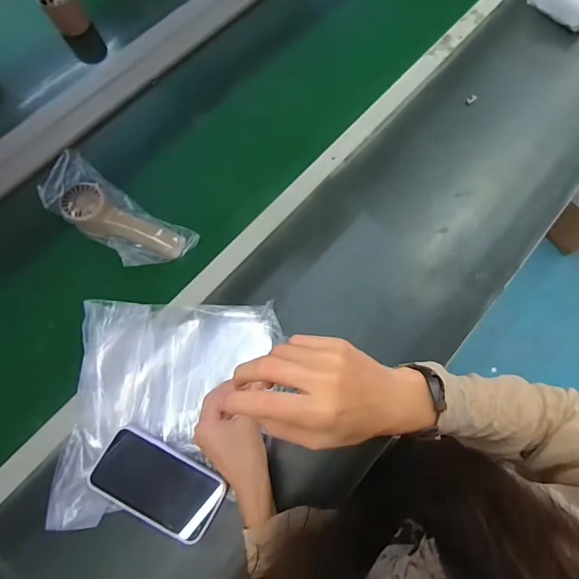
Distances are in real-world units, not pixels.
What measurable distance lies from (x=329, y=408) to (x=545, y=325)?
1308mm

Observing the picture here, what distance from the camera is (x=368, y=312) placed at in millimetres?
549

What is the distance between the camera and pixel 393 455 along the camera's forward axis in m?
0.480

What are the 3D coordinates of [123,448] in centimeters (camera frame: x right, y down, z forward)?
(-18.9, 18.7, 49.9)

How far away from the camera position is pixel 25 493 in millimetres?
505

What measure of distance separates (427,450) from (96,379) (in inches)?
16.10

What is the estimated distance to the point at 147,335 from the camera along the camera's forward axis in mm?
530

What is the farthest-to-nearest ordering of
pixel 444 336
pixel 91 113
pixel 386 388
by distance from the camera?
pixel 91 113
pixel 444 336
pixel 386 388

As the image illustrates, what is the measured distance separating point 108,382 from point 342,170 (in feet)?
1.354

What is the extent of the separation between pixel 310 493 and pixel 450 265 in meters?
0.370

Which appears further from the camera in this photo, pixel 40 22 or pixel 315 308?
pixel 40 22

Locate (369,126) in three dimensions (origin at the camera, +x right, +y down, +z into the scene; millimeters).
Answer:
(131, -259, 615)

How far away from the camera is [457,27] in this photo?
652 millimetres

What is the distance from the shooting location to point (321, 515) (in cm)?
41.6

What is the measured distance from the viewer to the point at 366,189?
1.910 ft

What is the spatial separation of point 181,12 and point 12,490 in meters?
0.771

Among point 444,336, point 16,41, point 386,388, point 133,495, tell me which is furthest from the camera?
point 16,41

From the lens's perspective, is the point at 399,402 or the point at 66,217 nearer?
the point at 399,402

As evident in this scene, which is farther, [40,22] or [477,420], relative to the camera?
[40,22]

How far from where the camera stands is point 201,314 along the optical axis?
21.44 inches

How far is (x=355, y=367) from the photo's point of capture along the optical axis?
0.288 meters

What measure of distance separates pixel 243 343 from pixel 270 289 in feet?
0.278

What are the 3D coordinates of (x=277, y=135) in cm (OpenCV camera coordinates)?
(-1.4, -23.1, 60.0)
